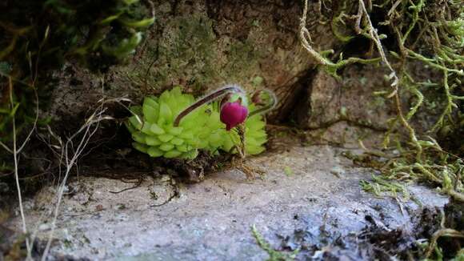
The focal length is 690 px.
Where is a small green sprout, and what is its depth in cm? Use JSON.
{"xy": [199, 123], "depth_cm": 33.2}
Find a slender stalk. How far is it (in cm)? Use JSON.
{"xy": [16, 170], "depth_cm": 27.7}
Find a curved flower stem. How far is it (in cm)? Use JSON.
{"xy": [207, 100], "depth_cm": 31.8}
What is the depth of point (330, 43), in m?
0.369
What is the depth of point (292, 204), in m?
0.310
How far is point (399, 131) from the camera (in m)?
0.392
